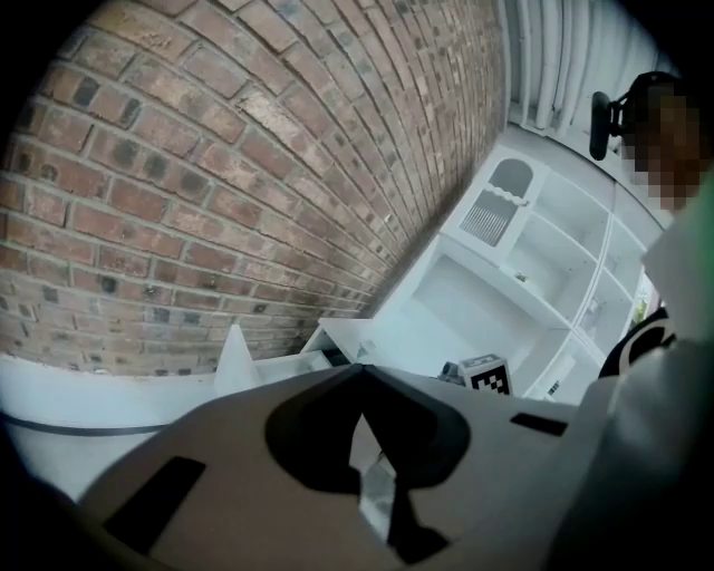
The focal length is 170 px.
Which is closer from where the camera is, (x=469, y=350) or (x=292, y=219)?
(x=292, y=219)

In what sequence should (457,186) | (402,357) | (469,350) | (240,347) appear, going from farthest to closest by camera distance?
(457,186) → (469,350) → (402,357) → (240,347)

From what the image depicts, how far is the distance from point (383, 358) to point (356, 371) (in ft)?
1.538

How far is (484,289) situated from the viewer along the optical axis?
0.788 metres

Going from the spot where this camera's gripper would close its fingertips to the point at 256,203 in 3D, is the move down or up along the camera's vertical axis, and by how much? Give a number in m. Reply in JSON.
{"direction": "up", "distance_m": 0.219}

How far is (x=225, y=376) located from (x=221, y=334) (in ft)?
0.626

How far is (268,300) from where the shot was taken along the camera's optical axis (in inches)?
18.31

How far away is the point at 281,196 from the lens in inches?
12.58

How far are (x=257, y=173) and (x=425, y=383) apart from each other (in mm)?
392

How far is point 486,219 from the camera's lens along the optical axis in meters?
0.601

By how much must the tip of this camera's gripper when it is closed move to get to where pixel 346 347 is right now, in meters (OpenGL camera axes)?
(-0.041, -0.117, -0.331)

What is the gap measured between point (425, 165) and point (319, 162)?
1.518 ft

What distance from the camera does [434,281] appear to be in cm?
93.0

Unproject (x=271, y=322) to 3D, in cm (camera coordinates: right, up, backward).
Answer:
(-29.5, -12.9, -52.8)

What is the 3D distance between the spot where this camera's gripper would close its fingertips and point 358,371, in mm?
15

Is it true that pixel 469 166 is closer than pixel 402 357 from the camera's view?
No

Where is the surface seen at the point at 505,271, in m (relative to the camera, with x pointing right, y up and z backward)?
(0.585, 0.053, -0.546)

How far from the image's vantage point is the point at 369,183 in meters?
0.453

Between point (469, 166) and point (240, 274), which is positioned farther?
point (469, 166)

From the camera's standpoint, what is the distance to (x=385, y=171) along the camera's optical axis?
18.08 inches

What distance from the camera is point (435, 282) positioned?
3.044 ft

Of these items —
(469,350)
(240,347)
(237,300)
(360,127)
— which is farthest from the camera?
(469,350)

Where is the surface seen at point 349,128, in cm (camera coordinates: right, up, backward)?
(-2.1, 36.1, -30.7)

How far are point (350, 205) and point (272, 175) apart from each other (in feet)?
0.773

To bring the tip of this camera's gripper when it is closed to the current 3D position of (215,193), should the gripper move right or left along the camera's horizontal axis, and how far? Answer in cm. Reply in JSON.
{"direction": "left", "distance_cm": 26.4}

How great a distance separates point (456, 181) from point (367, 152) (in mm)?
738

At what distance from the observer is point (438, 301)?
90.5cm
